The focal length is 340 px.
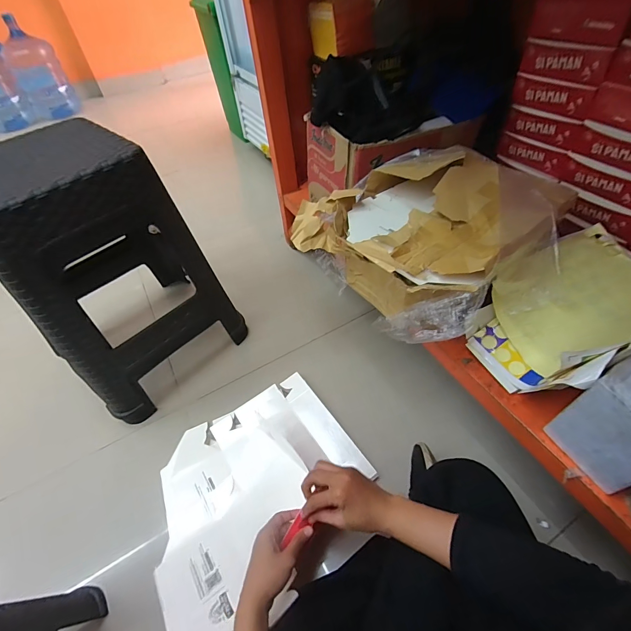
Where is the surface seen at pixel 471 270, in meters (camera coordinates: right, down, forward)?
(0.238, -0.069, 0.518)

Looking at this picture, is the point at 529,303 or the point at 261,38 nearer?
the point at 529,303

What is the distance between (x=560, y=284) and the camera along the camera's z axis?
1.922 feet

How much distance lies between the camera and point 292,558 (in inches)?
17.82

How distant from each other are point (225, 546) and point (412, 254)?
583mm

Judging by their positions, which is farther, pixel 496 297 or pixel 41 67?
pixel 41 67

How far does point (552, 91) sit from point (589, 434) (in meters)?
0.666

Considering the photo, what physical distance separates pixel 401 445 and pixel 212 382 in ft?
1.581

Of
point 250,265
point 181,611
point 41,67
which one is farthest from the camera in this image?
point 41,67

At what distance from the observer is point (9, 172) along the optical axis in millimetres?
542

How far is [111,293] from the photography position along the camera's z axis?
1.045 m

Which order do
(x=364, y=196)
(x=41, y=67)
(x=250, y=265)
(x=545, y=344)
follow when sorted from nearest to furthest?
(x=545, y=344) < (x=364, y=196) < (x=250, y=265) < (x=41, y=67)

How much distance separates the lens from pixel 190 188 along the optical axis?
5.572ft

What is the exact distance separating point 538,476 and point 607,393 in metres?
0.320

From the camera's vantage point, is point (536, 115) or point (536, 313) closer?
point (536, 313)

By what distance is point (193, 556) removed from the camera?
0.576m

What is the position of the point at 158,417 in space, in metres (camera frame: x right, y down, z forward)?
(-0.370, 0.238, 0.813)

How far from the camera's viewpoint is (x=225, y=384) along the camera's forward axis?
2.905ft

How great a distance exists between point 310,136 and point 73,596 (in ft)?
3.224

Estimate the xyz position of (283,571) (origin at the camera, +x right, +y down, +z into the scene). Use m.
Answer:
(-0.041, 0.327, 0.440)

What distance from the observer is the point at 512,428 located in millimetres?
550

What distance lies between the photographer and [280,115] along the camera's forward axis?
87.7cm

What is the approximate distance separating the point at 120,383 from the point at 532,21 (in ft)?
3.549
